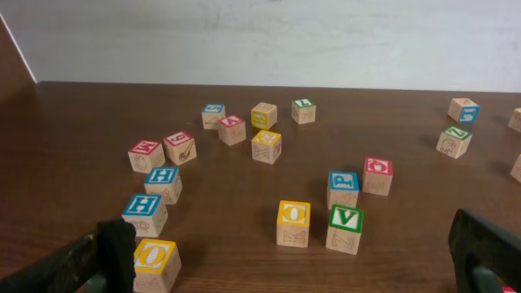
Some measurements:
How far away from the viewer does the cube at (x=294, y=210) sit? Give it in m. 0.290 m.
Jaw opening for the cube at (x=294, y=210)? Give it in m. 0.029 m.
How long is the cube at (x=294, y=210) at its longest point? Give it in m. 0.042 m.
